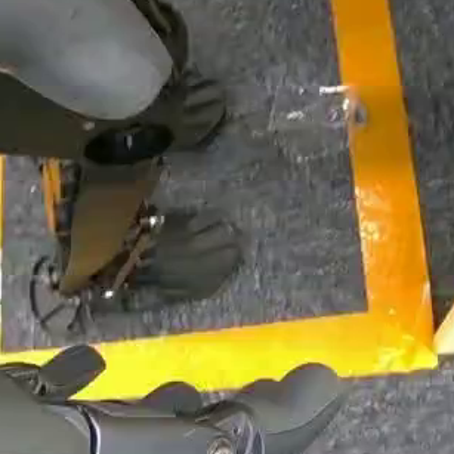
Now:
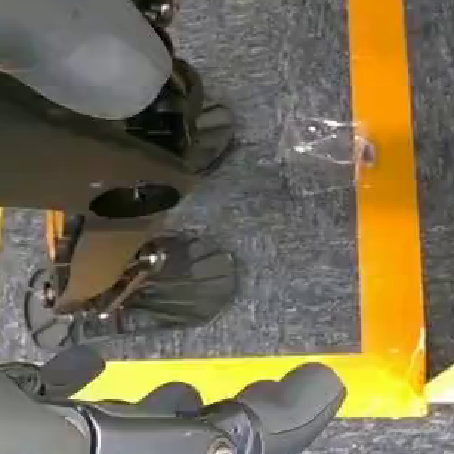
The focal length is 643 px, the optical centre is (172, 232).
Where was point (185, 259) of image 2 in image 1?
[186, 231]
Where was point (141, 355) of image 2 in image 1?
[148, 332]
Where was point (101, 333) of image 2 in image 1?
[107, 313]
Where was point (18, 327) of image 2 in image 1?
[26, 317]
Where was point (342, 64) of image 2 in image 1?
[326, 31]
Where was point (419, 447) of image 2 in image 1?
[433, 399]
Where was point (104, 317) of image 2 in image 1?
[109, 295]
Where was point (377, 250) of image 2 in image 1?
[376, 209]
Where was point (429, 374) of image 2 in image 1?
[436, 326]
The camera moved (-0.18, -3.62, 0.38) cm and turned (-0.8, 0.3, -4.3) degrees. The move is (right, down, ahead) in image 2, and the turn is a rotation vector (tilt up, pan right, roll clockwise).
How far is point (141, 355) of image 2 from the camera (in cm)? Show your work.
In image 1: (148, 332)
Lens distortion: small
Without the rotation = (148, 332) rotated by (0.8, -0.3, 4.3) degrees = (138, 321)
Parallax in y = 321 - 355 = -34 px
Pixels from centre = 321 - 232 = 89 px
Depth = (focal length × move down - pixels from centre × move ahead) / parallax = (643 × (-3.62) - 89 × 0.38) / (-34) = (-2327.66 - 33.82) / (-34) = -2361.48 / (-34) = 69.5 cm
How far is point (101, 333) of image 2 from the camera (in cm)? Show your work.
In image 1: (107, 313)
Lens distortion: small
Without the rotation = (107, 313) rotated by (0.8, -0.3, 4.3) degrees = (98, 299)
Parallax in y = 299 - 333 = -34 px
Pixels from centre = 299 - 232 = 67 px
Depth = (focal length × move down - pixels from centre × move ahead) / parallax = (643 × (-3.62) - 67 × 0.38) / (-34) = (-2327.66 - 25.46) / (-34) = -2353.12 / (-34) = 69.2 cm
